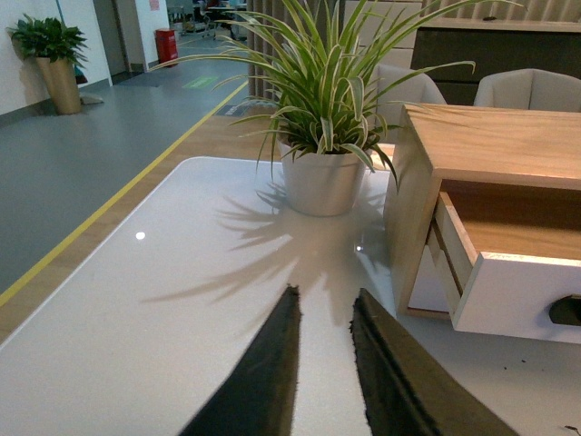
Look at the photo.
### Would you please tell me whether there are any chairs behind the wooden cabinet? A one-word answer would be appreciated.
Yes

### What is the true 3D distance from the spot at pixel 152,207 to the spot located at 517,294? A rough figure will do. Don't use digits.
sixty-four centimetres

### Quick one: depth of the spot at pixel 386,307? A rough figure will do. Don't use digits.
fifty centimetres

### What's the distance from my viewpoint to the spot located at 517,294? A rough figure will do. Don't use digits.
twenty-eight centimetres

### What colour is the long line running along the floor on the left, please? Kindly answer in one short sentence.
The line on the floor is yellow.

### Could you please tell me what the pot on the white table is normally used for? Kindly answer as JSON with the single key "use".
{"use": "holding a growing plant"}

